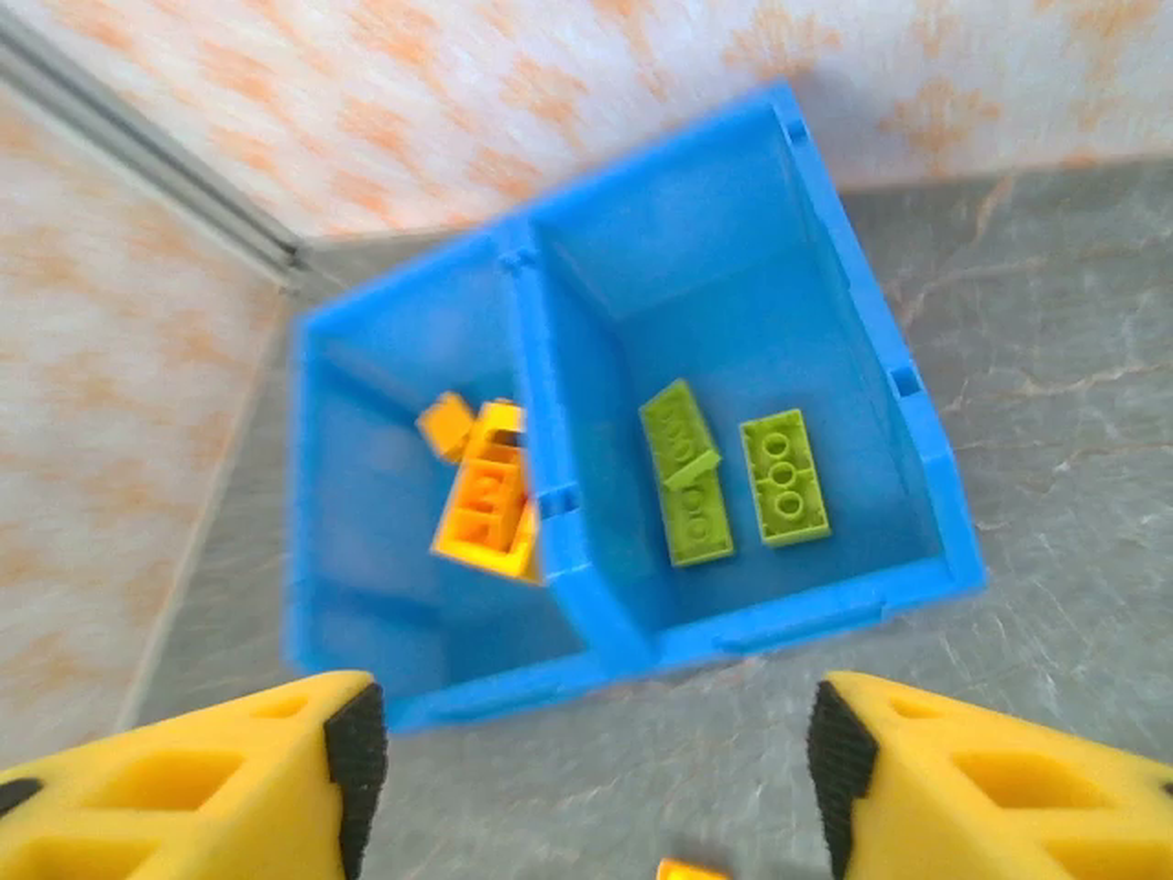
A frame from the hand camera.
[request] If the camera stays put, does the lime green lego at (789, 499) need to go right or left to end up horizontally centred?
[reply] left
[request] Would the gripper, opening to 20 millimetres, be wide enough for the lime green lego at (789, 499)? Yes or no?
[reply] No
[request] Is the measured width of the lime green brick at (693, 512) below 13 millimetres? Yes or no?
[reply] No
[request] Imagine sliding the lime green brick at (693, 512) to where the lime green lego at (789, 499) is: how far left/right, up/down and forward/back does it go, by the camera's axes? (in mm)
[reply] right: 44, then up: 9, then back: 22
